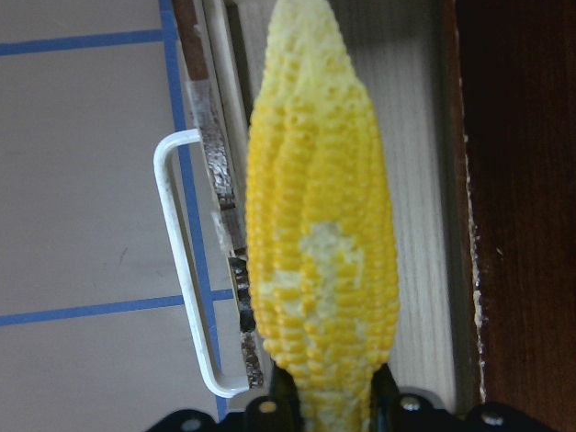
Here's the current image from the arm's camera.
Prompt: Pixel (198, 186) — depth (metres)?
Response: 0.394 metres.

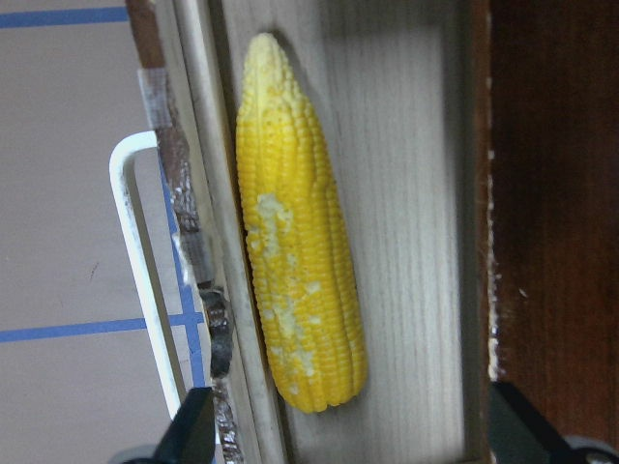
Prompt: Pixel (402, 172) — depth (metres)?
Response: 0.242 metres.

